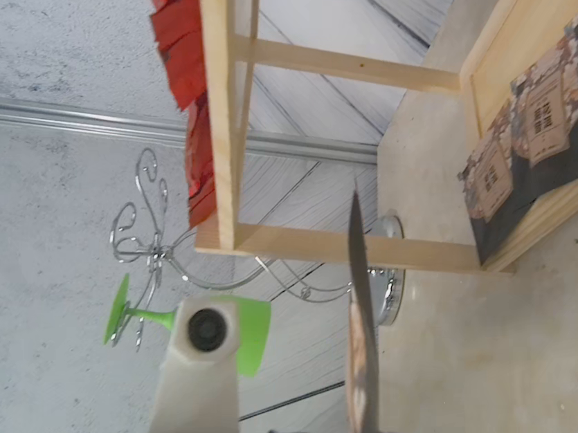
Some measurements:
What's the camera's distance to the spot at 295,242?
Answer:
~33 centimetres
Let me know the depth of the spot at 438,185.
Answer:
~50 centimetres
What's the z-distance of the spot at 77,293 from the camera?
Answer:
~77 centimetres
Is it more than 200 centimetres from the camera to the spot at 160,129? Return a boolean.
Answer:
False
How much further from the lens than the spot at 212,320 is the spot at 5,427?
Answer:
~45 centimetres
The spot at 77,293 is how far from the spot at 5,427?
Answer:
~17 centimetres
